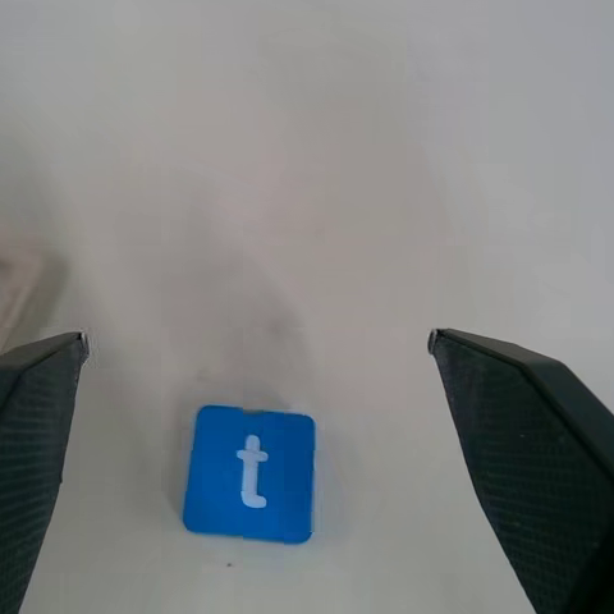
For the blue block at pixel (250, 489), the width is 31mm.
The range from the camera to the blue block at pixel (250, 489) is 128mm.
